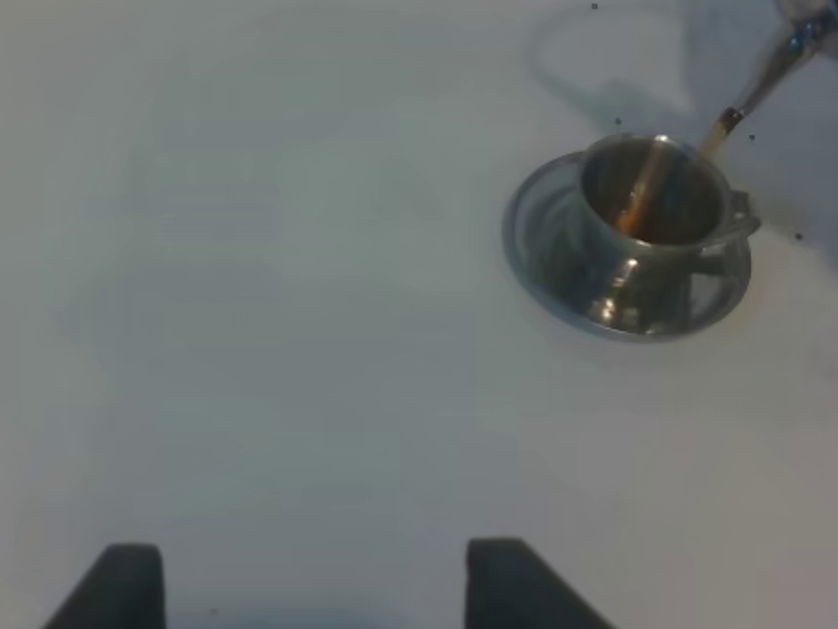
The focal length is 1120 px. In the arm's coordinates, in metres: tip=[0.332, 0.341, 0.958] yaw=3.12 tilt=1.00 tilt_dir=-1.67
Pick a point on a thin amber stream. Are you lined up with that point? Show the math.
Thin amber stream: pixel (720, 134)
Spot straight below the gripper: below the picture
Error right in the picture ~ 0.199 m
Error up in the picture ~ 0.264 m
Picture right, in the arm's axes = (cos(yaw), sin(yaw)) = (cos(3.12), sin(3.12)) = (-1.000, 0.022)
Picture up, in the arm's axes = (-sin(yaw), cos(yaw)) = (-0.022, -1.000)
Move = error right * picture right + error up * picture up = 0.199 * (-1.000, 0.022) + 0.264 * (-0.022, -1.000) = (-0.205, -0.260) m
Target = tip + move = (0.332, 0.341) + (-0.205, -0.260) = (0.127, 0.081) m
Distance to move = sqrt((-0.205)**2 + (-0.260)**2) = 0.331 m
Lined up (within 0.02 m)? 0.331 >= 0.02, so no
